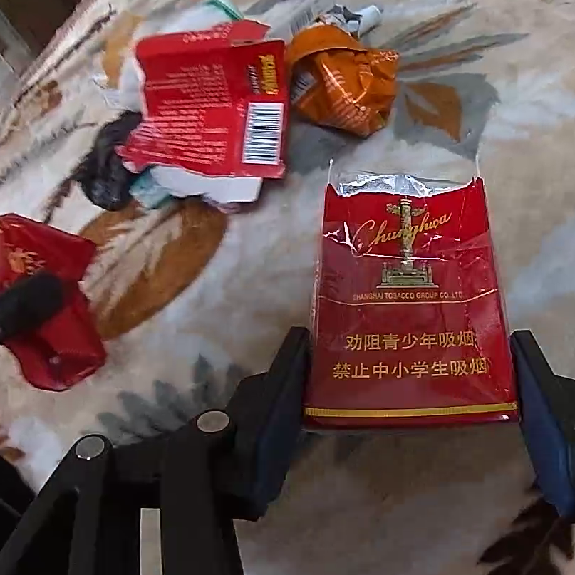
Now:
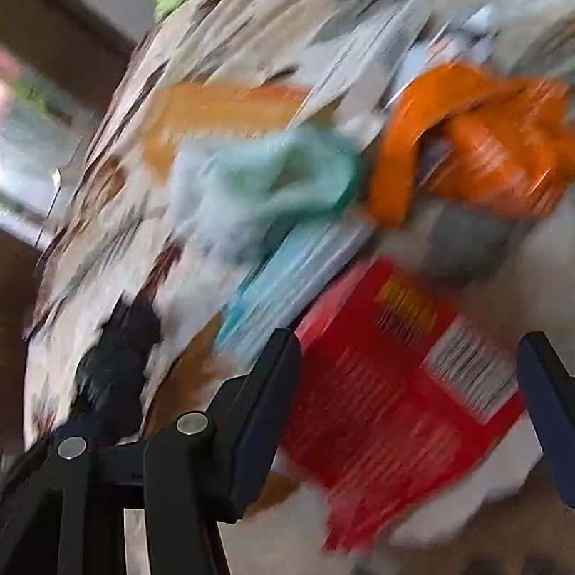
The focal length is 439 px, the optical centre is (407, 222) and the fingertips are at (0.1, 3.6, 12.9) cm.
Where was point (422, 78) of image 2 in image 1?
[309, 30]
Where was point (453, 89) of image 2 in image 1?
[322, 38]
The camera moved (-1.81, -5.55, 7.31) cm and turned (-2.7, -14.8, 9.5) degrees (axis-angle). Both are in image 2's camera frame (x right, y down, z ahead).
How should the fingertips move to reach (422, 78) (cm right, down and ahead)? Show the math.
In image 1: (309, 30)
Lens distortion: too large to triangulate
Depth by eye ≈ 12.9 cm
Right of the camera ≈ 0.5 cm
Down from the camera ≈ -4.4 cm
From the fingertips = (right, down, depth) - fingertips = (0.5, -4.4, 12.9) - (0.1, 3.6, 12.9) = (0.4, -8.0, 0.0) cm
Would the fingertips close on that exact spot? no
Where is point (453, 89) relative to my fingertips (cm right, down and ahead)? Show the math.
In image 1: (322, 38)
Lens distortion: too large to triangulate
Depth by eye ≈ 12.5 cm
Right of the camera = (x - centre x) * depth / focal length = (453 - 407) * 12.5 / 439 = 1.3 cm
Down from the camera = (y - centre y) * depth / focal length = (89 - 222) * 12.5 / 439 = -3.8 cm
From the fingertips = (right, down, depth) - fingertips = (1.3, -3.8, 12.5) - (0.1, 3.6, 12.9) = (1.2, -7.4, -0.4) cm
Would the fingertips close on that exact spot? no
